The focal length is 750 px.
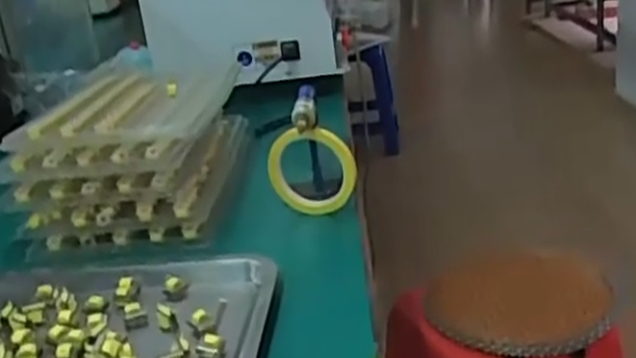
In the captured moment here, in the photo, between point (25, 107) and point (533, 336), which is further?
point (25, 107)

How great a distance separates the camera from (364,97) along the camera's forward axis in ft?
9.518

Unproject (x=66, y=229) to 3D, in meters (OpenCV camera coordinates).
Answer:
(-0.262, 0.053, 0.779)

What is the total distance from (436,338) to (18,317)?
628 mm

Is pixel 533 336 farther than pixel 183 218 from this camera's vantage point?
Yes

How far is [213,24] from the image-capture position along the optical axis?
4.063ft

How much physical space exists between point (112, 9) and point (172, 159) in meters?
1.779

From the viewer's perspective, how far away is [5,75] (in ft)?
3.826

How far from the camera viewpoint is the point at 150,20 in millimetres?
1242

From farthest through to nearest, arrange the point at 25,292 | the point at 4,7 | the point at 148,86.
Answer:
the point at 4,7, the point at 148,86, the point at 25,292

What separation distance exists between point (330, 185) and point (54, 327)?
369 millimetres

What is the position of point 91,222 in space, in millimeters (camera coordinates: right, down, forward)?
(-240, 46, 791)

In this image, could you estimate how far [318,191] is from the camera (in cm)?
89.3

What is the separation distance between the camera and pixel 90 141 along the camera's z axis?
75.6cm

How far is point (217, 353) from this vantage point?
601mm

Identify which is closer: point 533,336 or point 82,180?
point 82,180

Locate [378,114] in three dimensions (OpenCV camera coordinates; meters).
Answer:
(0.226, -0.243, 2.788)

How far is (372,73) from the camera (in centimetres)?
276.8

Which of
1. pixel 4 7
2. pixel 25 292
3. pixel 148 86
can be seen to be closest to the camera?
pixel 25 292

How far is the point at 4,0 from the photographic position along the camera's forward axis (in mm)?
1324

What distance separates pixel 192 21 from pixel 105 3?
49.90 inches

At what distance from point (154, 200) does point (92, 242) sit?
0.290ft

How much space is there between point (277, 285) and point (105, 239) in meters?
0.212
